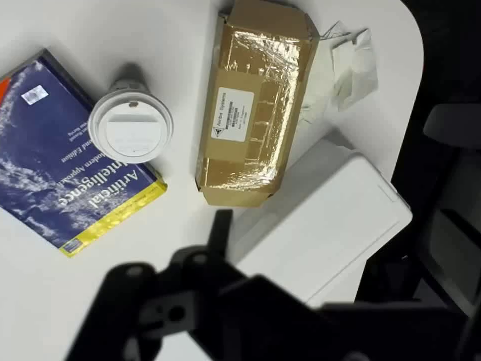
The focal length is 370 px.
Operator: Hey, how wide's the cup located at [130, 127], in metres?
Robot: 0.090 metres
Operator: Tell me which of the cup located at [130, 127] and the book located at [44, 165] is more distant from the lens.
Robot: the book
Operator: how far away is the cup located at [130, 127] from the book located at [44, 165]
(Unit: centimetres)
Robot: 16.7 centimetres
